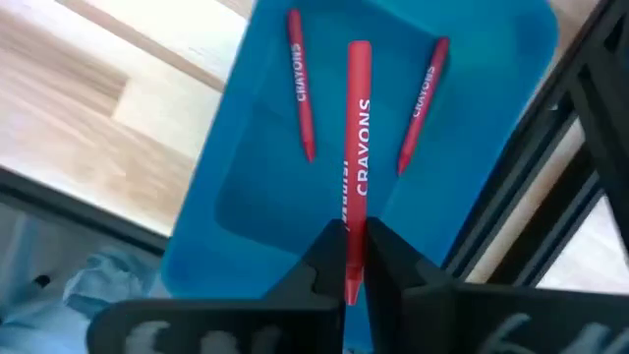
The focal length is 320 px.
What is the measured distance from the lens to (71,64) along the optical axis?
0.580 feet

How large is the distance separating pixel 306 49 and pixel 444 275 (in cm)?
16.6

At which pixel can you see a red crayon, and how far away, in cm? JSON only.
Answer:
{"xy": [358, 117], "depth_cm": 9.8}

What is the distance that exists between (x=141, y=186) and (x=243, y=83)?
0.091 metres

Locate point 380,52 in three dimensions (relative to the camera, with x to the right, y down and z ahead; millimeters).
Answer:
(39, -80, 204)

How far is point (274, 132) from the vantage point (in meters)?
0.203

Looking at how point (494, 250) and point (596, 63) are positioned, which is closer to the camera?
point (596, 63)

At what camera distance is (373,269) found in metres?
0.087

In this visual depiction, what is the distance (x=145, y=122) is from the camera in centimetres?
19.1

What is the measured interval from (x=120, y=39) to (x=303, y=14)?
0.105 metres

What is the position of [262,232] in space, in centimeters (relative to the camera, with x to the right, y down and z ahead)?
(-3.8, 3.7, 21.6)

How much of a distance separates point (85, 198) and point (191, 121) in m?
0.081

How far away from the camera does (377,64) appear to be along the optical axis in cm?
20.5

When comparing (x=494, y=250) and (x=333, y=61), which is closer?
(x=333, y=61)

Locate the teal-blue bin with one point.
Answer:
(511, 59)

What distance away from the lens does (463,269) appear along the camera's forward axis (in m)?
0.246

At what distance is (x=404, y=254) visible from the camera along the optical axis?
0.244ft

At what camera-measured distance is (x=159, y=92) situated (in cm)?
18.8

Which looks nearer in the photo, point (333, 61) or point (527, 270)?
point (333, 61)
